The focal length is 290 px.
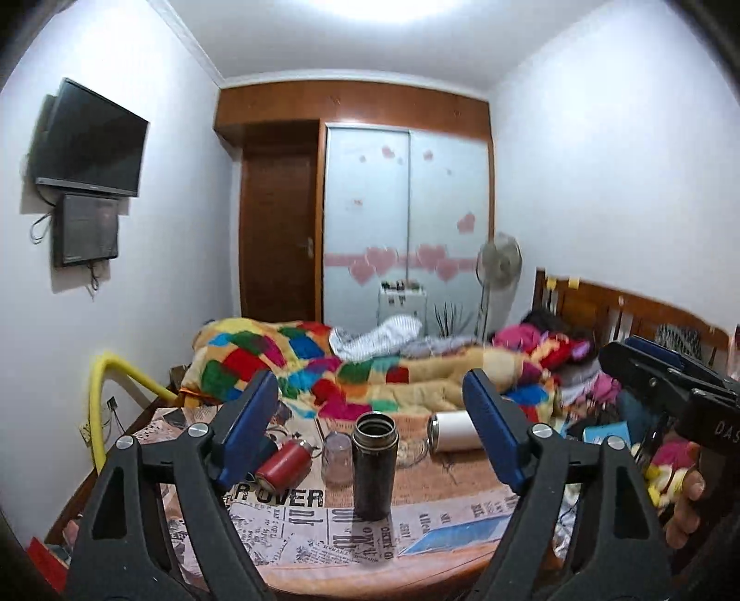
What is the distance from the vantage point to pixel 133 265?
1.166m

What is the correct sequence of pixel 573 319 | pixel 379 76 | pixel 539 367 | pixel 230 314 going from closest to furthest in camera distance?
pixel 539 367
pixel 573 319
pixel 379 76
pixel 230 314

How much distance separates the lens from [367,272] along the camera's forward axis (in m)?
2.384

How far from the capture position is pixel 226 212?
8.561 ft

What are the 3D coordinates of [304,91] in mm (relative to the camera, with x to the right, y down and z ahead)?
(-576, -1809, 1957)

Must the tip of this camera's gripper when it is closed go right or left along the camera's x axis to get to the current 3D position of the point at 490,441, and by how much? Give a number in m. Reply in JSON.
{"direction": "right", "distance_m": 0.043}

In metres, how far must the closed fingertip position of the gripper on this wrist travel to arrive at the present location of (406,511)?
0.416

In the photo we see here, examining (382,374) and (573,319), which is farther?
(573,319)

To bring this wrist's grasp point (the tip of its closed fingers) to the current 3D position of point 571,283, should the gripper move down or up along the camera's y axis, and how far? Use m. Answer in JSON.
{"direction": "up", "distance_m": 0.118}

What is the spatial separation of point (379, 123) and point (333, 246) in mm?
1143

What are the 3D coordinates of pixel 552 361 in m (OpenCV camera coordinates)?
(0.792, 0.277, 1.032)

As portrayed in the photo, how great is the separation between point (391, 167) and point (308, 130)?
34.75 inches

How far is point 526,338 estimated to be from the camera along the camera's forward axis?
1422 millimetres

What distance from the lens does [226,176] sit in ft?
8.106

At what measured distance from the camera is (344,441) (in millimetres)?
461

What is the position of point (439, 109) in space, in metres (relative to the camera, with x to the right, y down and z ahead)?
(0.625, -1.706, 2.105)

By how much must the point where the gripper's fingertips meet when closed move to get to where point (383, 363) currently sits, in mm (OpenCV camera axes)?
(48, 209, 918)

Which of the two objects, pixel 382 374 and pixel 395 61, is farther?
pixel 395 61

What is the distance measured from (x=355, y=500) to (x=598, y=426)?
0.890 meters

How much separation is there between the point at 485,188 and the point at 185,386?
262.4 centimetres

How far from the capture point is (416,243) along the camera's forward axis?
236.5 centimetres

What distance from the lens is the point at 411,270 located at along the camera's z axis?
240.1cm

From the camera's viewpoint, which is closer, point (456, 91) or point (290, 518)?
point (290, 518)

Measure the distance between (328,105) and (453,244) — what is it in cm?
164.6

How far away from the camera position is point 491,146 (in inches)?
87.65

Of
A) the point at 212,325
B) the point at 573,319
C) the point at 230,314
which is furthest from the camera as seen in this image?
the point at 230,314

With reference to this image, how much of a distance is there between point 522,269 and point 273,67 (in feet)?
8.795
